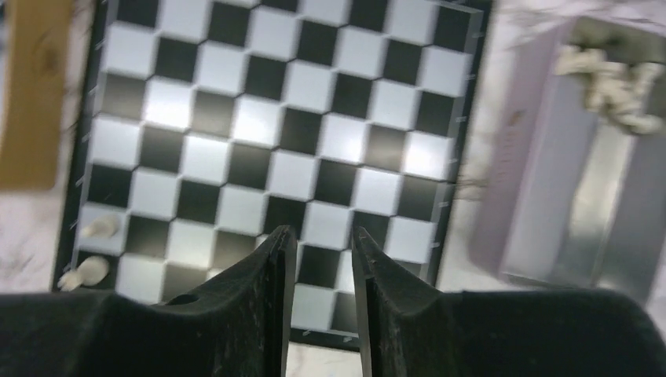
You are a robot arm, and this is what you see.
Query: The spot at x=184, y=91 is how far from the camera in cm? Round it. Tell me briefly.
Result: Maybe 24 cm.
Query: closer to camera: the spot at x=558, y=252 or the spot at x=121, y=158? Tell me briefly.
Result: The spot at x=121, y=158.
Query: What's the camera depth reading for the spot at x=300, y=211 in cm? Round it. Tell me briefly.
Result: About 25 cm.
Query: How much is the distance from the spot at x=477, y=36 to the spot at x=121, y=158 in cm? Round it. Answer in a sentence.
Result: They're about 27 cm apart.
Query: Tell me the distance from the camera to the spot at x=641, y=93. [cm] Round it. Tell me briefly.
Result: Approximately 27 cm.
Query: Quick one: depth of the spot at x=477, y=36 in cm? Round it. Answer in a sentence.
Result: I'd estimate 25 cm.
Query: What's the spatial distance between the spot at x=300, y=211 and the spot at x=558, y=252 in cm? Round it. Answer in a sentence.
Result: They're about 22 cm apart.
Query: How far do you reckon the spot at x=472, y=133 is from the spot at x=641, y=93 in cm? Round it. Tell me briefly.
Result: Roughly 14 cm in a straight line.
